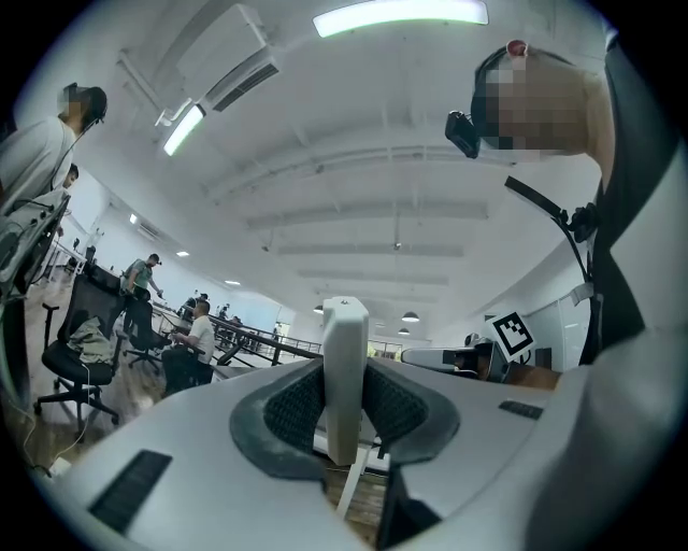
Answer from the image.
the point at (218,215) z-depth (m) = 3.67
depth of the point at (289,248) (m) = 5.40
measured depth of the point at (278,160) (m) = 2.21
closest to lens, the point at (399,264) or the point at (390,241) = point at (390,241)
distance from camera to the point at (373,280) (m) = 6.01
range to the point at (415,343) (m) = 6.85
